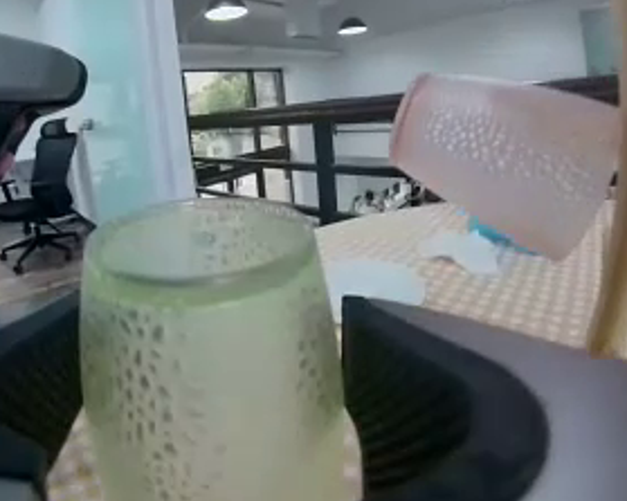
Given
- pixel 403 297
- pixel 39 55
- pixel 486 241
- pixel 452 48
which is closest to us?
pixel 39 55

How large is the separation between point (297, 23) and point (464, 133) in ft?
15.756

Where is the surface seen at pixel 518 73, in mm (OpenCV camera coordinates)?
(3671, -2695, 5139)

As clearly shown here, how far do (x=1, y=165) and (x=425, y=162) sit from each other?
0.769 feet

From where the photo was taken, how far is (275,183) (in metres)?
7.418

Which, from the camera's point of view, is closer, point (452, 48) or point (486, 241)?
point (486, 241)

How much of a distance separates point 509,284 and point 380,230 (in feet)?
0.819

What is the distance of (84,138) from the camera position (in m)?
1.997

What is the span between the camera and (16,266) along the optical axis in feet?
6.404

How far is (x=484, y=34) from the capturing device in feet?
16.860

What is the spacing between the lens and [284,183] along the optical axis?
7.542 meters

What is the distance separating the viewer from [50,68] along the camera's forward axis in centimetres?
11.3

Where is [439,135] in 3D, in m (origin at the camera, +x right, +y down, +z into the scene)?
(0.061, -0.050, 0.156)

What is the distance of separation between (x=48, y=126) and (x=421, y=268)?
10.213 ft

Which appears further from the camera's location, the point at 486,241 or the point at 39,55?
the point at 486,241

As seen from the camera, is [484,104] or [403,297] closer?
[484,104]

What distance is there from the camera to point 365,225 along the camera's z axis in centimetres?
67.6

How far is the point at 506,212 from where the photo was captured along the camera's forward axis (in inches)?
5.99

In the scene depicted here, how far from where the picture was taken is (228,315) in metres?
0.071

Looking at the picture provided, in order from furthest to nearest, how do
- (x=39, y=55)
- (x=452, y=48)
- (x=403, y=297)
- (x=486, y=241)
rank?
(x=452, y=48) → (x=486, y=241) → (x=403, y=297) → (x=39, y=55)

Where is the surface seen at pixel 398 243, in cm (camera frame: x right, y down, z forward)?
(14.1, -0.8, 58.9)

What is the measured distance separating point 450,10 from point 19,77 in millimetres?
6808

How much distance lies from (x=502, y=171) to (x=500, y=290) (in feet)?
1.118
